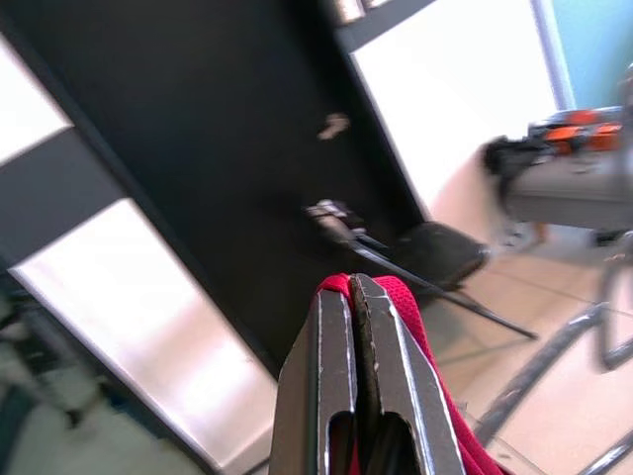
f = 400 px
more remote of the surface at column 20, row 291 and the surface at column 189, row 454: surface at column 189, row 454
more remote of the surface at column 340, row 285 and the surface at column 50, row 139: surface at column 50, row 139
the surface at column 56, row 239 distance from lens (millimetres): 999
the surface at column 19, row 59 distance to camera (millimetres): 946
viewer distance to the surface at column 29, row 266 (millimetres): 976
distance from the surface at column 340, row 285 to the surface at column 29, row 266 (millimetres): 1131
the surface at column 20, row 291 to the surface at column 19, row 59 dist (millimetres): 551
